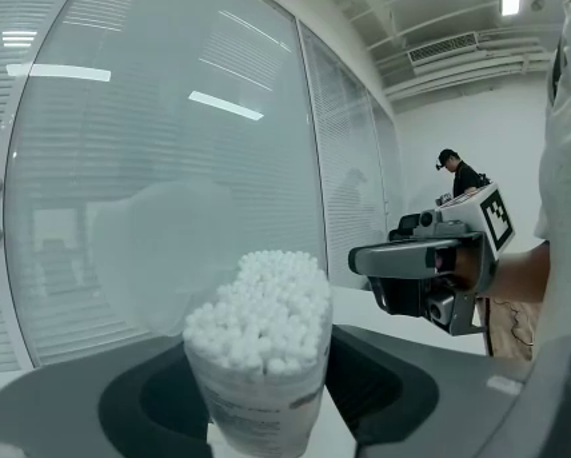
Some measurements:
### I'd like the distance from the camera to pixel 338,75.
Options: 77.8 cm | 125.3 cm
125.3 cm

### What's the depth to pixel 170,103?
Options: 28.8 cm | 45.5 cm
45.5 cm

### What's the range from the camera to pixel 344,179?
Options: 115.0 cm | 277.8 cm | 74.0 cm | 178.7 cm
115.0 cm

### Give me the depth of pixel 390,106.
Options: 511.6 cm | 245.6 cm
245.6 cm

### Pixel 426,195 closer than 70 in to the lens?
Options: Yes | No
No

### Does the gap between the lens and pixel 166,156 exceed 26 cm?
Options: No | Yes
Yes

